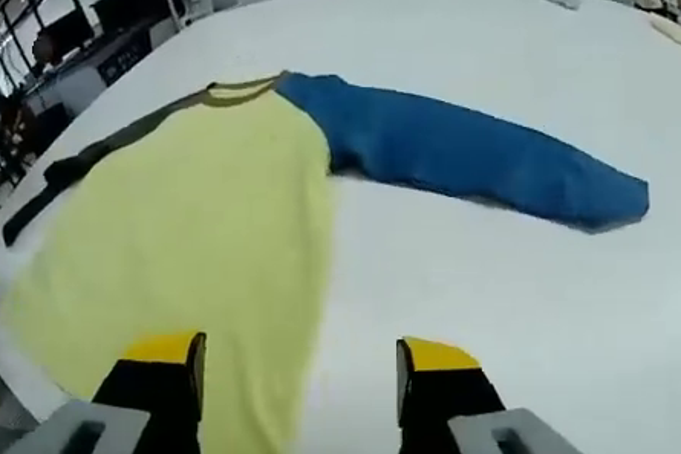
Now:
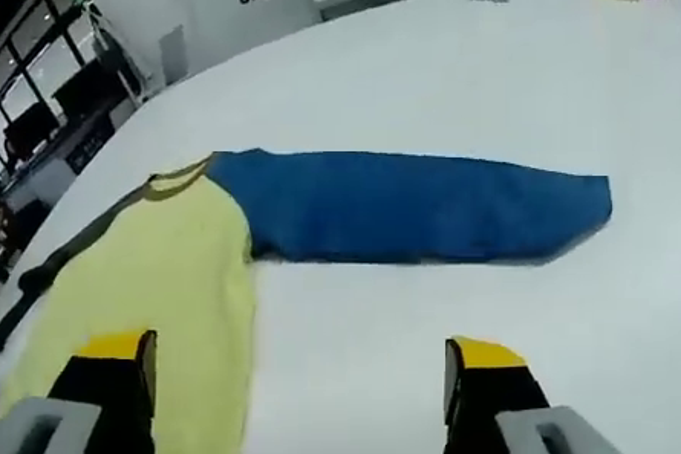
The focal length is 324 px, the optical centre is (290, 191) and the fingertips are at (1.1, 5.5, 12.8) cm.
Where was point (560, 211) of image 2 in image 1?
[608, 196]
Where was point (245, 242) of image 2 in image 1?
[324, 156]
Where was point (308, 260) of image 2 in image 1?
[392, 183]
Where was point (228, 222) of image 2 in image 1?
[303, 136]
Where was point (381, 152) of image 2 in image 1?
[459, 105]
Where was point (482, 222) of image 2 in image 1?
[546, 187]
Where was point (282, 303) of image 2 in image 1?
[363, 220]
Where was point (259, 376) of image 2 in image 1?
[336, 288]
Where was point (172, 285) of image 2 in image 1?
[236, 187]
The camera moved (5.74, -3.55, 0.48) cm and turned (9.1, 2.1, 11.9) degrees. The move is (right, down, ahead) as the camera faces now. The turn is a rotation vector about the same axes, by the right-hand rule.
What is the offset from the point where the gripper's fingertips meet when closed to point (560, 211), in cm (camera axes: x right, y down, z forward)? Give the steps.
In image 1: (608, 196)
Lens distortion: too large to triangulate
Depth by eye: about 16.9 cm
Right of the camera: about 19.1 cm
Down from the camera: about 1.4 cm
Offset = (right, down, depth) - fingertips = (19.1, 1.4, 16.9) - (1.1, 5.5, 12.8) = (18.0, -4.1, 4.1) cm
Is that point where the fingertips would close? no
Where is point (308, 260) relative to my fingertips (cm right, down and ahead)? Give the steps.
In image 1: (392, 183)
Lens distortion: small
Corrected for the turn = (392, 183) rotated by (-9.1, -2.1, -11.9) degrees = (381, 215)
Disparity in x = 381 - 308 = 73 px
Pixels from centre = 381 - 290 = 91 px
Depth = (focal length * move right - pixels from centre * move ahead) / disparity = (324 * 5.74 - 91 * 0.48) / 73 = (1859.76 - 43.68) / 73 = 1816.08 / 73 = 24.9 cm
Right of the camera = (x - centre x) * depth / focal length = (308 - 290) * 24.9 / 324 = 1.4 cm
Down from the camera = (y - centre y) * depth / focal length = (260 - 191) * 24.9 / 324 = 5.3 cm
Offset = (right, down, depth) - fingertips = (1.4, 5.3, 24.9) - (1.1, 5.5, 12.8) = (0.3, -0.2, 12.1) cm
Is that point where the fingertips would close? no
